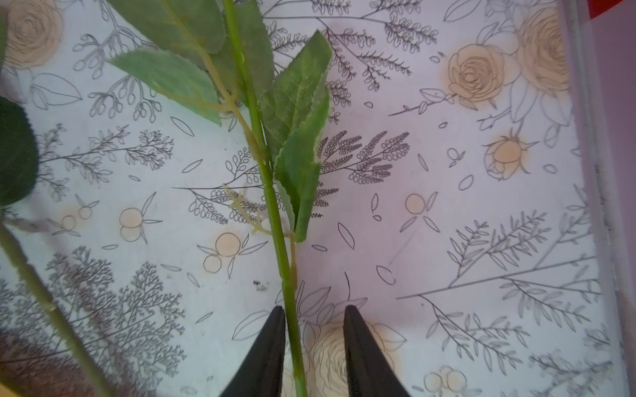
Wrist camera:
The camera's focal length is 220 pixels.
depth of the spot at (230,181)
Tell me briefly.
10.6 cm or so.

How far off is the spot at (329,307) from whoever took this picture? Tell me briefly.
The depth is 10.3 cm.

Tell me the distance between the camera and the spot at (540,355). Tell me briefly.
About 10.1 cm from the camera.

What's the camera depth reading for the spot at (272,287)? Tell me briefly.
10.4 cm or so.

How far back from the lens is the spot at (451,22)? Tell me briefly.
Its depth is about 10.7 cm.

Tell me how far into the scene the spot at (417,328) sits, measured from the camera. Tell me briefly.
Roughly 10.2 cm from the viewpoint.

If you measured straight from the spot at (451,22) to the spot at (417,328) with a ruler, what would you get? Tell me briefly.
That's roughly 13.7 cm.

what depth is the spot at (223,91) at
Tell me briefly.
It's 9.6 cm away.

